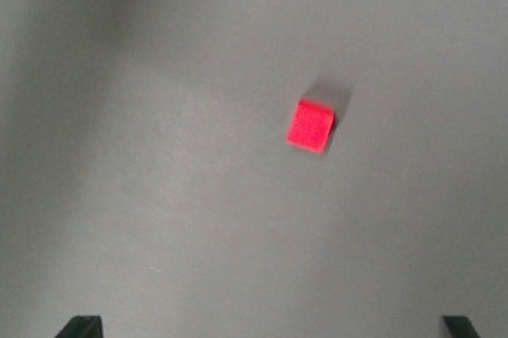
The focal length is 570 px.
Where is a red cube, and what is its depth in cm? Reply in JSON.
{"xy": [312, 126], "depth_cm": 55.6}
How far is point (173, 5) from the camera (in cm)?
54.8
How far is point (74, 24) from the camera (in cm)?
56.1
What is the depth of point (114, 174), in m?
0.60
